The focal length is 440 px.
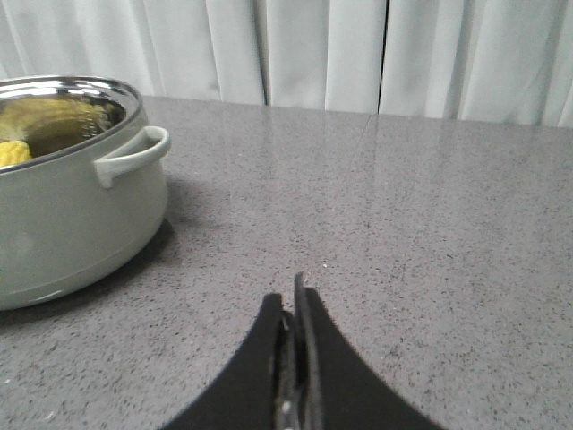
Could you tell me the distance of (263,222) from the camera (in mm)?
475

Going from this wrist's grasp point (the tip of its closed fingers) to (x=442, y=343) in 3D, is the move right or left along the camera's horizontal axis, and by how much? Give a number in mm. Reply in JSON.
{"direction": "right", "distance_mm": 116}

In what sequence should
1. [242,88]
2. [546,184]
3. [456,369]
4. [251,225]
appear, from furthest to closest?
1. [242,88]
2. [546,184]
3. [251,225]
4. [456,369]

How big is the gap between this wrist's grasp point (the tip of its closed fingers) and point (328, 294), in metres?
0.270

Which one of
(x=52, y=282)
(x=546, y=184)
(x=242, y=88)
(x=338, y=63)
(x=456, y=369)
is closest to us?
(x=456, y=369)

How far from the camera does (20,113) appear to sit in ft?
1.568

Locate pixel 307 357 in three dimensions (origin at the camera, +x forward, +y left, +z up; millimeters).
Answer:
(83, -4, -29)

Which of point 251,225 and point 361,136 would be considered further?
point 361,136

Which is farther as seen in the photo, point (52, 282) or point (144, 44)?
point (144, 44)

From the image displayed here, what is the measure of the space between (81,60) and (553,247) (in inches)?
33.57

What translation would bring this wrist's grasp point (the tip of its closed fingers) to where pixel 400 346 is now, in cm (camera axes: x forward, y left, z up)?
(21.6, -8.4, -7.4)

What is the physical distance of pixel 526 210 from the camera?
1.573 feet

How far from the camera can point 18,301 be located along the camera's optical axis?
0.350 meters

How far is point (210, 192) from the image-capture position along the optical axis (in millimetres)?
534

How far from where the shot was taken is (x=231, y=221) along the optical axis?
1.570ft

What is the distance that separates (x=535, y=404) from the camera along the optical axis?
29.0cm

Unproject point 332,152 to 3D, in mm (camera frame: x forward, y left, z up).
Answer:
(616, -68, 73)

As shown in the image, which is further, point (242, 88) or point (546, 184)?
point (242, 88)

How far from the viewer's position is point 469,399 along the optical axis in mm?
294

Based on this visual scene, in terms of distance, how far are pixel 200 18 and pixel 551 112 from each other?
1.856 feet

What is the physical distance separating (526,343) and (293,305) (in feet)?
0.986

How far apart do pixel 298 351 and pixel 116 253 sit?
0.320 metres

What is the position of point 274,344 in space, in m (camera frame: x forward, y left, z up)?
(0.086, 0.002, -0.027)

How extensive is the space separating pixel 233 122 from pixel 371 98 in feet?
0.753

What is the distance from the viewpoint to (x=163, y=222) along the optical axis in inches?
18.90

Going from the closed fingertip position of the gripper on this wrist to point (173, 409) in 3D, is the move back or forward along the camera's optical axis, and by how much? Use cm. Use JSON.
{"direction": "forward", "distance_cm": 17.7}

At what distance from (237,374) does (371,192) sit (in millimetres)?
463
